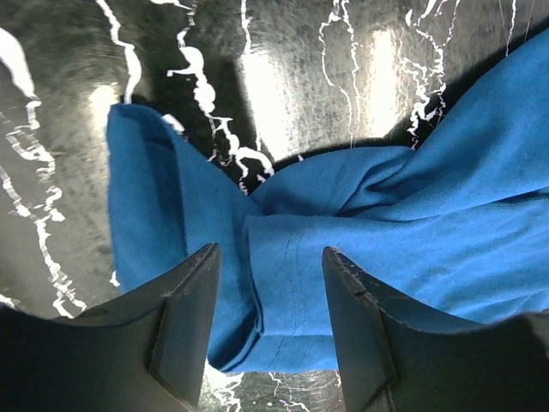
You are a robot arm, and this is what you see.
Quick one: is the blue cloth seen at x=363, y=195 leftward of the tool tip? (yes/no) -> No
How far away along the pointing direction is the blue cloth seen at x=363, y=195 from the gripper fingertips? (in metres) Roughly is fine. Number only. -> 0.04
